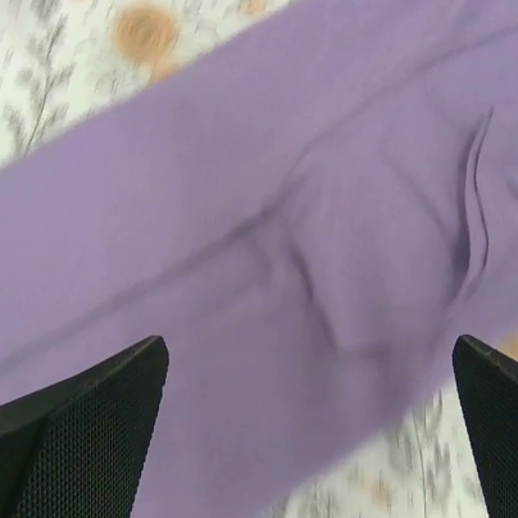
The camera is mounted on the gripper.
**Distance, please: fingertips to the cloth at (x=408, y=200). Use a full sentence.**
From the end effector fingertips to the cloth at (x=408, y=200) it is 6.8 inches.

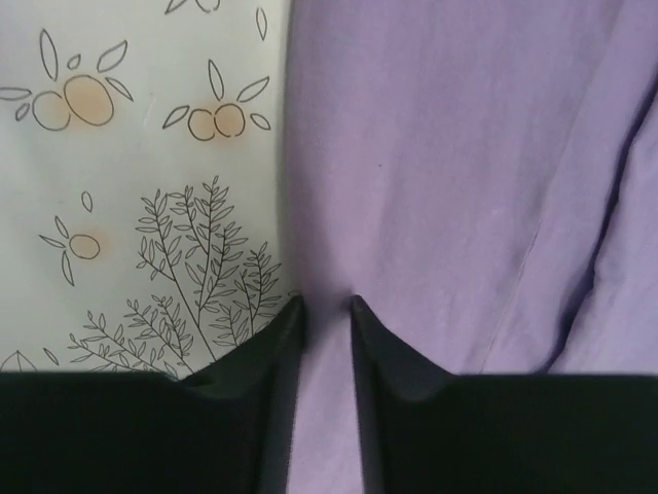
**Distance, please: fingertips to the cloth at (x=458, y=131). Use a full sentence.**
From the end effector fingertips to the cloth at (x=458, y=131) it is 3.0 inches.

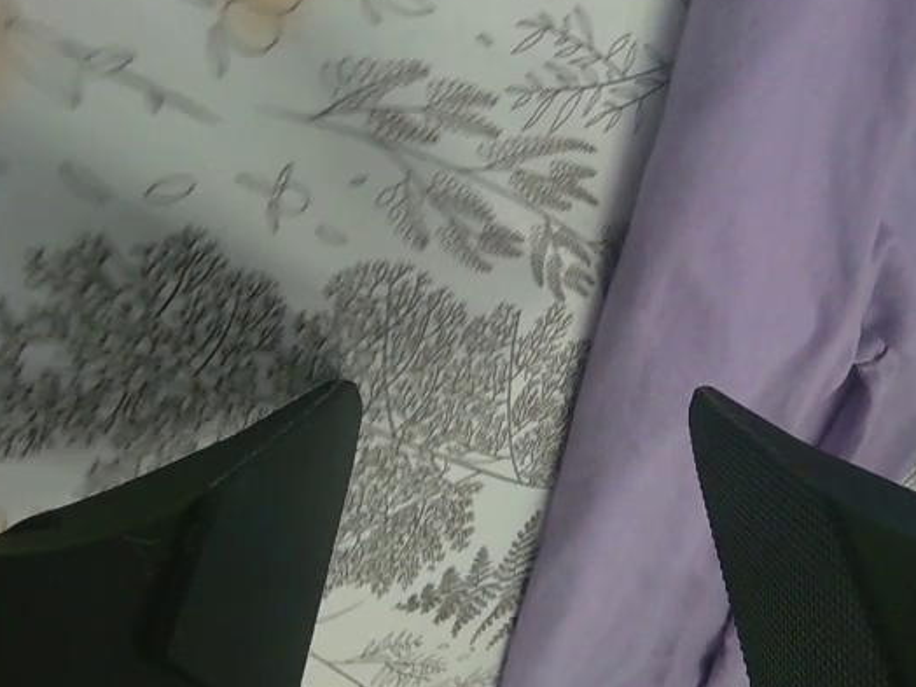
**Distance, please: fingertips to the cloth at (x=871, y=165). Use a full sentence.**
From the end effector fingertips to the cloth at (x=871, y=165) it is 4.5 inches.

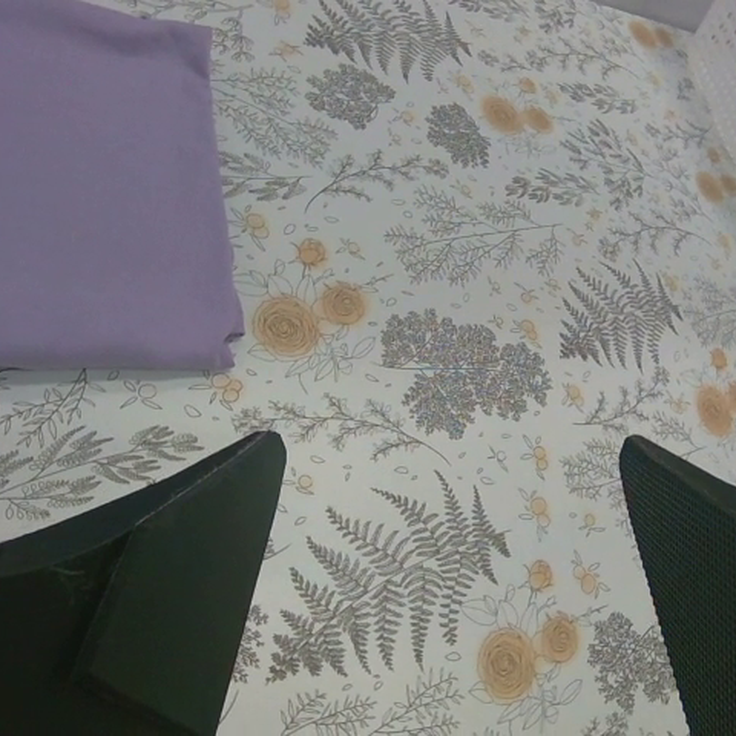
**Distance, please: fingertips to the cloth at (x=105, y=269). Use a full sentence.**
From the end effector fingertips to the cloth at (x=105, y=269) it is 10.3 inches.

